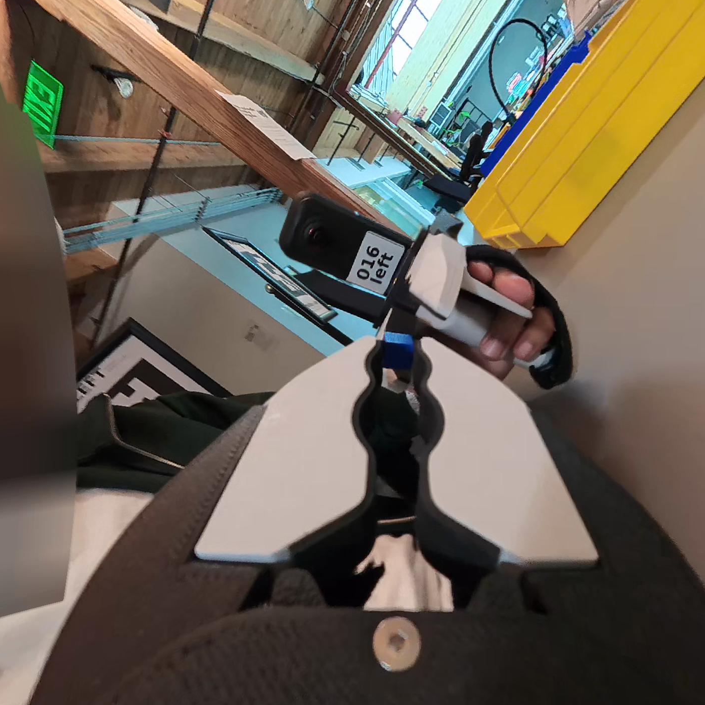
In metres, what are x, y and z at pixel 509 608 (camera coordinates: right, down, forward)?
(0.023, 0.037, 0.054)

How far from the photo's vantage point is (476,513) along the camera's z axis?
68 mm

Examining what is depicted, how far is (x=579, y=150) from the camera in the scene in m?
0.393

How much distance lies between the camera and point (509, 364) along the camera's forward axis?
0.256 m

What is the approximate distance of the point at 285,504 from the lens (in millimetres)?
74

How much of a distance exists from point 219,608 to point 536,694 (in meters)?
0.043

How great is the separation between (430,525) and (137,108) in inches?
187.07

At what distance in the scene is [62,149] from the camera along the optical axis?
3315 mm

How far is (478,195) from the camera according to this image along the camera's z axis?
23.33 inches

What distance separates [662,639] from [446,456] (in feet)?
0.141

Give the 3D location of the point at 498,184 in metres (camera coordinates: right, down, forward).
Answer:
(0.155, -0.173, 0.405)

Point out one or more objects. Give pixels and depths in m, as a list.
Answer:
- blue block (397, 348): 0.138 m

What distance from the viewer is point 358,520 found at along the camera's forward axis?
70 mm

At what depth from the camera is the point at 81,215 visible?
4.148 m
